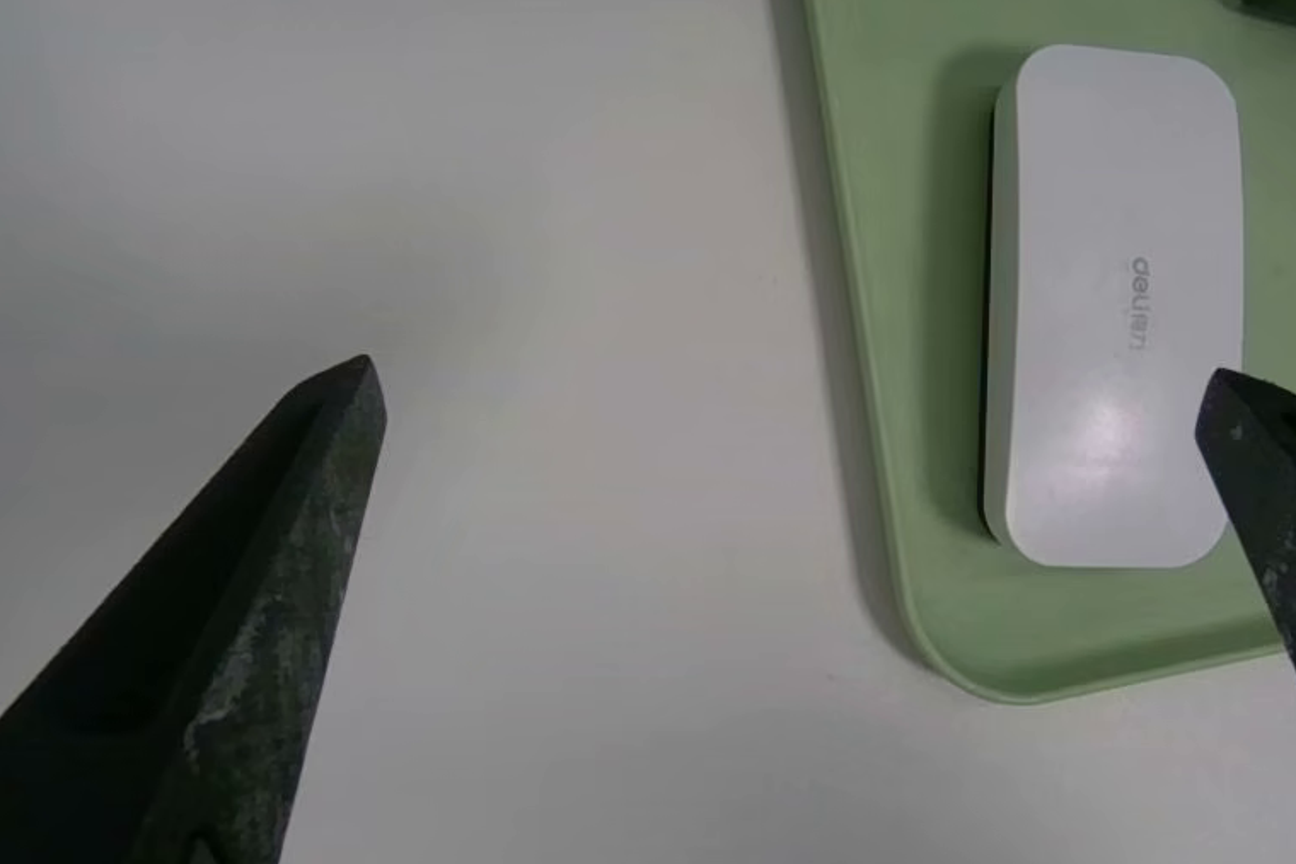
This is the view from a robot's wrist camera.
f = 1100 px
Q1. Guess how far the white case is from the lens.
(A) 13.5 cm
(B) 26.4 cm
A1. B

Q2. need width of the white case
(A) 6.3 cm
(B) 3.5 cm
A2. A

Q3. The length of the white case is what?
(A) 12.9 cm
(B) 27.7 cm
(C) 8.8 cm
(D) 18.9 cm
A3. A

